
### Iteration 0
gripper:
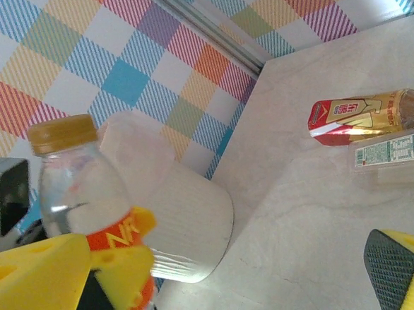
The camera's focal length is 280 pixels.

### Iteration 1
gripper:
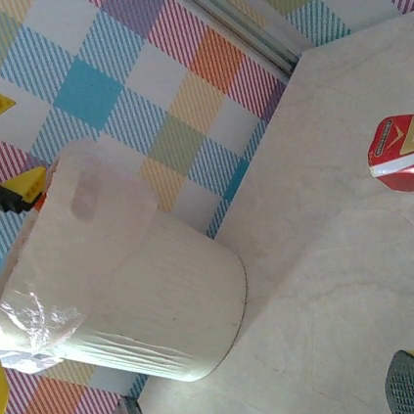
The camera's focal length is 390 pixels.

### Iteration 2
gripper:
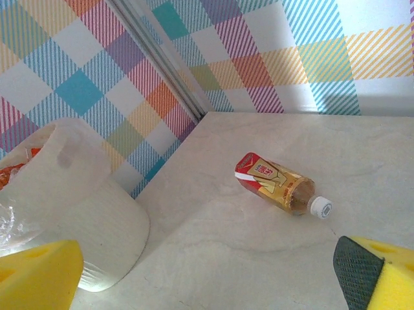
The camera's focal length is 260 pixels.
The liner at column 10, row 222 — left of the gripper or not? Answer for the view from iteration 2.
yes
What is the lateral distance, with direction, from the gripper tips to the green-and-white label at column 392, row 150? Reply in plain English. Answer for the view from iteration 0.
7.5 in right, approximately.
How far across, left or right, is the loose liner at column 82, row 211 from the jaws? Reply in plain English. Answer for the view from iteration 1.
4.8 in left to line up with the loose liner at column 82, row 211.
